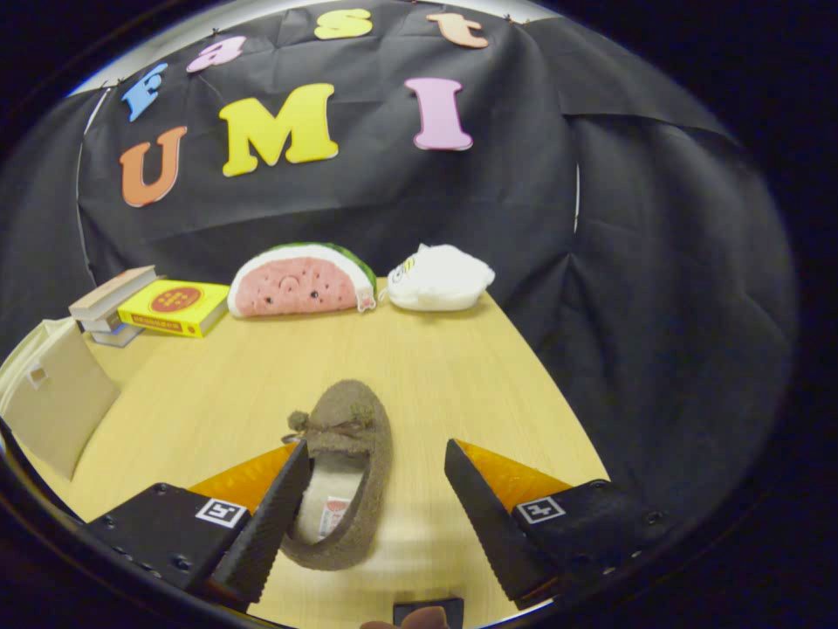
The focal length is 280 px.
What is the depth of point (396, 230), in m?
0.772
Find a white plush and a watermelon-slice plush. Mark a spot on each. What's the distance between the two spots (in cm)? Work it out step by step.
White plush: at (440, 280), depth ≈ 48.5 cm
Watermelon-slice plush: at (308, 276), depth ≈ 50.5 cm
Gap across the image ≈ 24.0 cm
Depth gap = 50.5 − 48.5 = 2.0 cm
Straight-line distance = √(gap across the image² + depth gap²) = √(24.0² + 2.0²) = 24.1 cm
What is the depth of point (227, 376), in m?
0.380
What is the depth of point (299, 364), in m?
0.411
